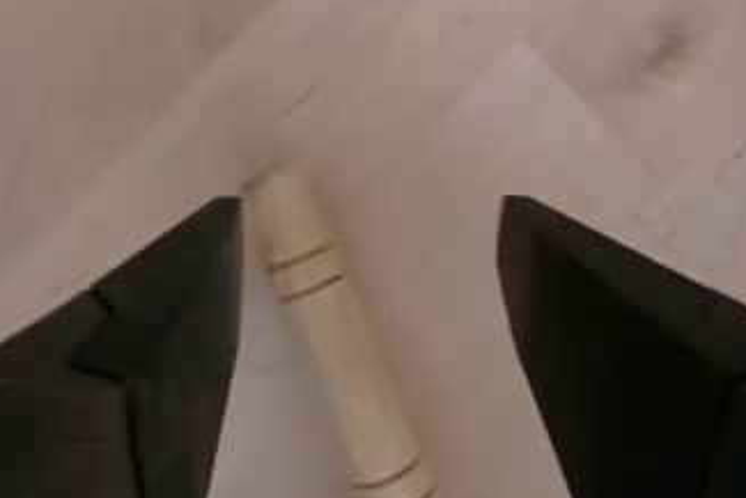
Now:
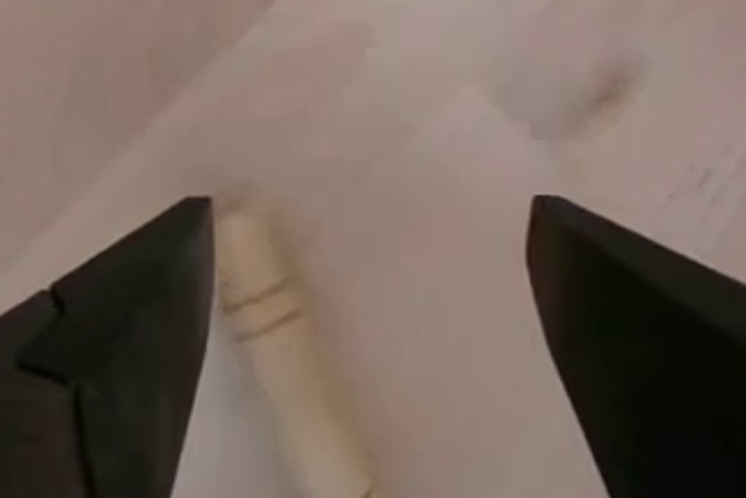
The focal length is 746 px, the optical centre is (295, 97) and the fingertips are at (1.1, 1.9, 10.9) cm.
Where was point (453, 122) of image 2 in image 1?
[502, 79]
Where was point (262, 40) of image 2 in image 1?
out of view
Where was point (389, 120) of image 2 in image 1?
[432, 78]
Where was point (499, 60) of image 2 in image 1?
[552, 15]
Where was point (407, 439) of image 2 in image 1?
[454, 406]
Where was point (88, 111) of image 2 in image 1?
[125, 73]
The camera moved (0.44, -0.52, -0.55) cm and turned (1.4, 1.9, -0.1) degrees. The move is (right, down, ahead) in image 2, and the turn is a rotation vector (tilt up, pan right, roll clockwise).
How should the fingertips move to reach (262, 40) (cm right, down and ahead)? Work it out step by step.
In image 1: out of view, so can't triangulate
Depth ≈ 18.2 cm
Right of the camera = (x - centre x) × depth / focal length = (262 - 295) × 18.2 / 746 = -0.8 cm
Down from the camera = (y - centre y) × depth / focal length = (40 - 97) × 18.2 / 746 = -1.4 cm
Offset = (right, down, depth) - fingertips = (-0.8, -1.4, 18.2) - (1.1, 1.9, 10.9) = (-1.9, -3.3, 7.3) cm
Between the fingers? no
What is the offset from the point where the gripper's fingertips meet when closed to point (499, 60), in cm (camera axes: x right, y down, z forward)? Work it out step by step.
In image 1: (552, 15)
Lens distortion: small
With the camera's turn undone = (552, 15) rotated by (-1.4, -1.9, 0.1) degrees = (524, 35)
Disparity in x = 524 - 499 = 25 px
Pixels from centre = 524 - 295 = 229 px
Depth = (focal length × move right - pixels from centre × move ahead) / disparity = (746 × 0.44 - 229 × (-0.55)) / 25 = (328.24 - (-125.95)) / 25 = 454.19 / 25 = 18.2 cm
Right of the camera = (x - centre x) × depth / focal length = (499 - 295) × 18.2 / 746 = 5.0 cm
Down from the camera = (y - centre y) × depth / focal length = (60 - 97) × 18.2 / 746 = -0.9 cm
Offset = (right, down, depth) - fingertips = (5.0, -0.9, 18.2) - (1.1, 1.9, 10.9) = (3.9, -2.8, 7.3) cm
Between the fingers? no
